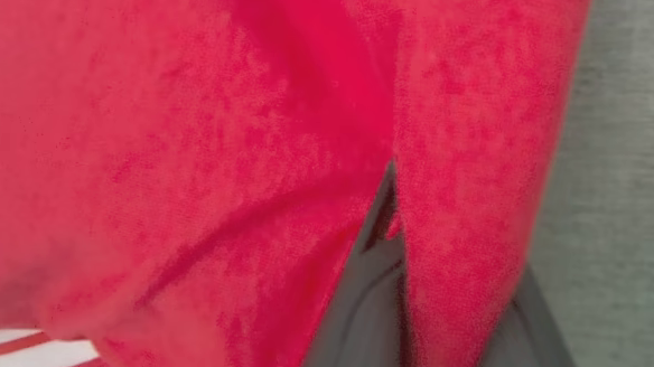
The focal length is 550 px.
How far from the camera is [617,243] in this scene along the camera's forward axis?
11.5 centimetres

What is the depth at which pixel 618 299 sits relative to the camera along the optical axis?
0.115 meters

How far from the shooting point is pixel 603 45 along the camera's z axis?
113mm

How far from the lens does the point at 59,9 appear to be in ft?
0.494

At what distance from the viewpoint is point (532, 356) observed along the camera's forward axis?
0.207 feet

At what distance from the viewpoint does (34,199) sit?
153mm

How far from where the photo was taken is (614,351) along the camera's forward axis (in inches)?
4.60

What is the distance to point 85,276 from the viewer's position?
0.150 metres

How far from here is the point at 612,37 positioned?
112mm
